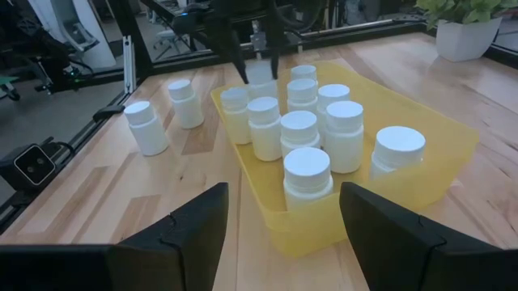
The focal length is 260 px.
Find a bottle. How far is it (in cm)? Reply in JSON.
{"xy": [344, 117], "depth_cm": 24.9}
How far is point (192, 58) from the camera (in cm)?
72.9
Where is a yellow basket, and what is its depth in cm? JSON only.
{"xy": [306, 229], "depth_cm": 19.4}
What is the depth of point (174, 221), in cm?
6.9
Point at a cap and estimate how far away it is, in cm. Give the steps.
Position in the image: (180, 88)
Opposite edges: (169, 93), (191, 86)
Span in pixels = sqrt((191 - 169)^2 + (93 - 86)^2) = 23 px
Actual span: about 3.5 cm
Distance = focal length * actual span / span in pixels = 260 * 3.5 / 23 = 39.6 cm
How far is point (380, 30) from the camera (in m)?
0.676
